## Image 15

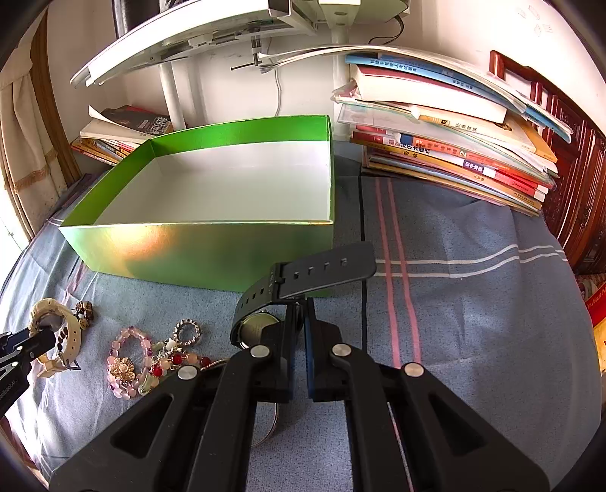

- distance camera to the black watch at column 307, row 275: 10 cm
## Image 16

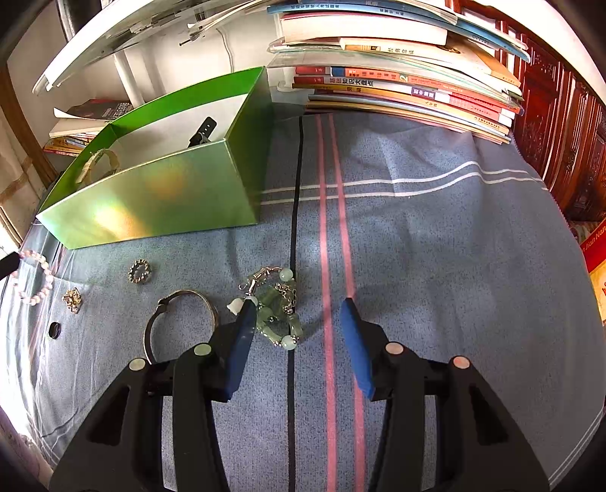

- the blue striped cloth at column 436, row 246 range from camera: 14 cm
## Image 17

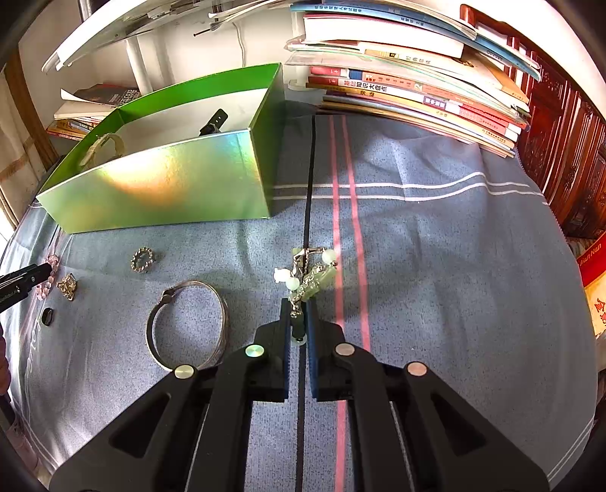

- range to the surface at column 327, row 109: 25 cm
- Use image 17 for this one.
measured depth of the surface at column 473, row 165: 18 cm
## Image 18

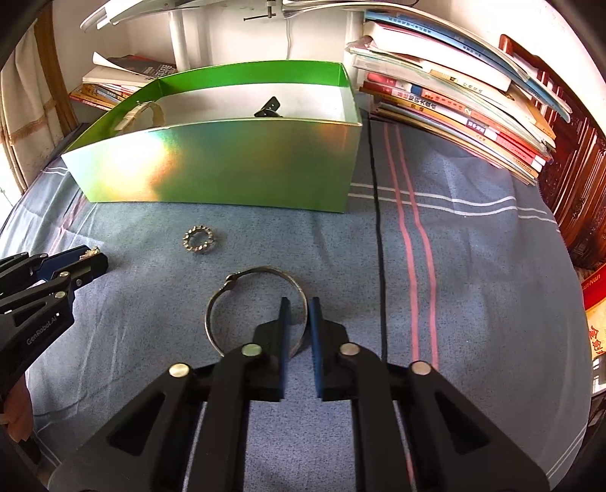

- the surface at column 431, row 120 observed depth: 23 cm
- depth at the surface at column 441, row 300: 13 cm
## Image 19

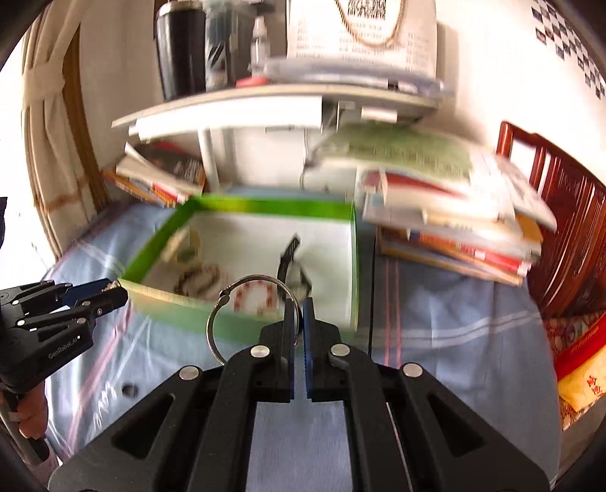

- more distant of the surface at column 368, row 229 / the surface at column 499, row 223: The surface at column 368, row 229
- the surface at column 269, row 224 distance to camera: 38 cm
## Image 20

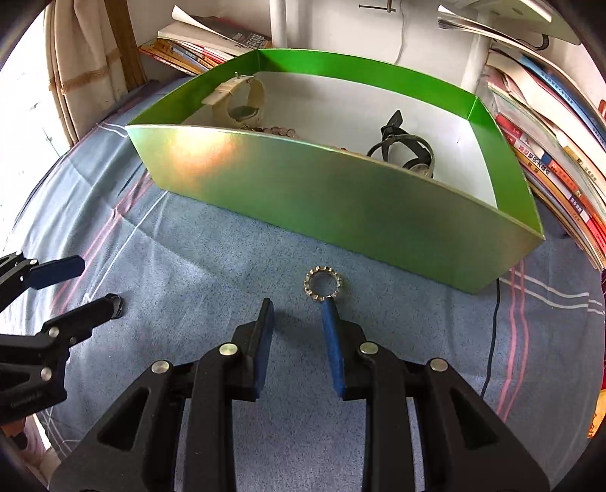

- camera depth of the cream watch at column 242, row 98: 21 cm
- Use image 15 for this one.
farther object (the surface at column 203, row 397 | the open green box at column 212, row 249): The open green box at column 212, row 249
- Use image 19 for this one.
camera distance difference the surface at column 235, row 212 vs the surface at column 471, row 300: 12 cm
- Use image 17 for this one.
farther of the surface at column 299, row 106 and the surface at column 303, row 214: The surface at column 299, row 106
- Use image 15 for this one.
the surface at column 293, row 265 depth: 11 cm
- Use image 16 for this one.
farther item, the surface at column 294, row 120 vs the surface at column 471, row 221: The surface at column 294, row 120
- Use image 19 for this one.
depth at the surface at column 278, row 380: 7 cm
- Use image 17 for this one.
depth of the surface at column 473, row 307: 12 cm
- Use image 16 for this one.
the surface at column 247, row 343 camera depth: 9 cm
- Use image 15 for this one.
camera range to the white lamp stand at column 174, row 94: 36 cm
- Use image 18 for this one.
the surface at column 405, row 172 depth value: 20 cm
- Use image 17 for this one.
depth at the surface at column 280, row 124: 22 cm
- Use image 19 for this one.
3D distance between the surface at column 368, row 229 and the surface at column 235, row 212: 23 cm
